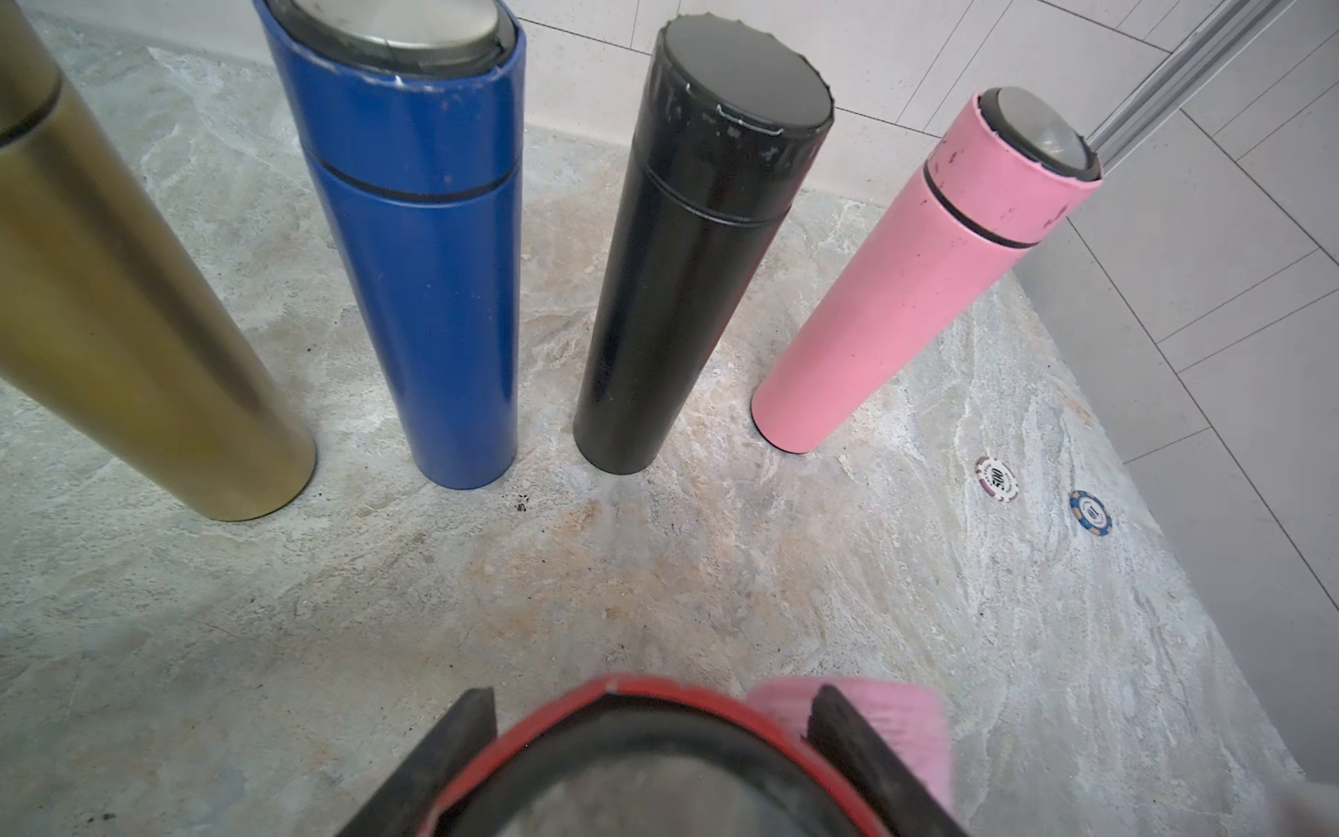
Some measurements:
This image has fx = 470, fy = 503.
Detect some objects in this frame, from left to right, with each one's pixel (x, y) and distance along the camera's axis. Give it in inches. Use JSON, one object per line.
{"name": "blue bottle", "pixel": [408, 114], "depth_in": 4.5}
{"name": "black bottle", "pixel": [733, 121], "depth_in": 5.4}
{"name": "white poker chip", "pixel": [996, 478], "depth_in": 16.1}
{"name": "pink bottle", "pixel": [1009, 168], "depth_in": 7.5}
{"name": "blue poker chip", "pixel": [1088, 510], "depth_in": 16.5}

